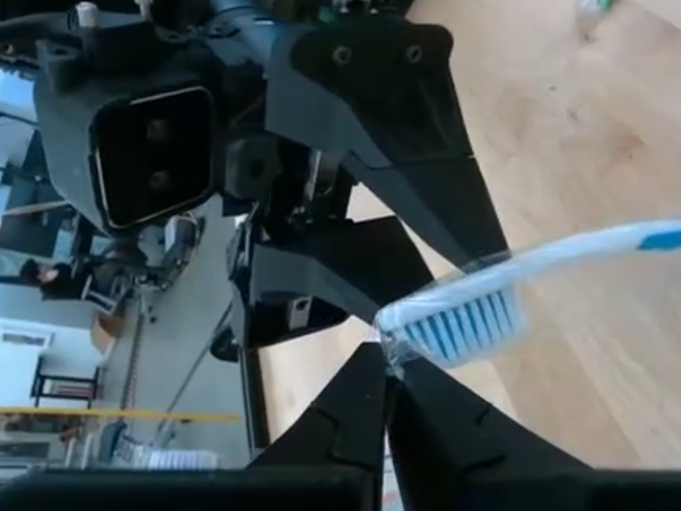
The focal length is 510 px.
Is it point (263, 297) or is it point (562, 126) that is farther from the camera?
point (562, 126)

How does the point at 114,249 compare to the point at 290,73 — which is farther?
the point at 114,249

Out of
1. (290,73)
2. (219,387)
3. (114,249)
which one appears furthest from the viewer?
(114,249)

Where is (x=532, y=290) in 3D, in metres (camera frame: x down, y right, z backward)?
(0.020, 0.109, -0.291)

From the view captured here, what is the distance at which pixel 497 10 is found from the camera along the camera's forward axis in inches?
14.67

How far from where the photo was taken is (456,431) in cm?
6.7

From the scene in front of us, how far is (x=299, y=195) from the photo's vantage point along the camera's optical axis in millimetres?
188

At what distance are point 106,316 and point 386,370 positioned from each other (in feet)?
20.194

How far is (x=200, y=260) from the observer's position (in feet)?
13.995

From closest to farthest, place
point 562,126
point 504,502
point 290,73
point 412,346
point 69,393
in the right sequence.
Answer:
point 504,502 < point 412,346 < point 290,73 < point 562,126 < point 69,393

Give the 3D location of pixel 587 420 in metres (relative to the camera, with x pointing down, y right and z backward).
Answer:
(0.080, 0.120, -0.246)

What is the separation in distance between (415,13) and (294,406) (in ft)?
1.291

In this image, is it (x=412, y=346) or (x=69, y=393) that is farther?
(x=69, y=393)

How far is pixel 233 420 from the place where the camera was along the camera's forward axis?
2.984 metres

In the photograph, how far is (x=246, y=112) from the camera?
16.8 cm

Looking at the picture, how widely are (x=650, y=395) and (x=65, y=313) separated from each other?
19.218ft

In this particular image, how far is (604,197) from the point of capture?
0.874 feet

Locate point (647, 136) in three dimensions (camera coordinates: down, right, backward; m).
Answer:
(-0.059, 0.151, -0.254)

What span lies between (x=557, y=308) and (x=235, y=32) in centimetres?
21.0

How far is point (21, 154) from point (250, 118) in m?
5.611

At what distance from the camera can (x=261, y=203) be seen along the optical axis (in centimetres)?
18.5

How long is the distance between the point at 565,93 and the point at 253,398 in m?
0.438

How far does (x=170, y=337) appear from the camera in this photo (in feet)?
14.932
